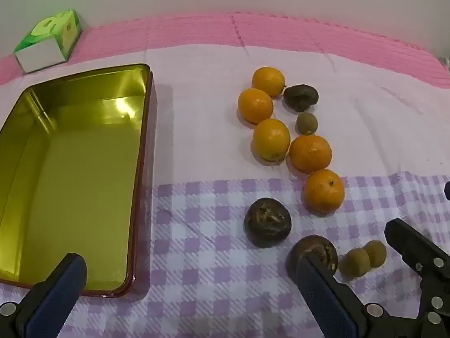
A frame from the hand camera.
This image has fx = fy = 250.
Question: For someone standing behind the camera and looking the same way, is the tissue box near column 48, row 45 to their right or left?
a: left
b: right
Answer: a: left

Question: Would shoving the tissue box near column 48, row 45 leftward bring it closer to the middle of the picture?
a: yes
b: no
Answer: b: no

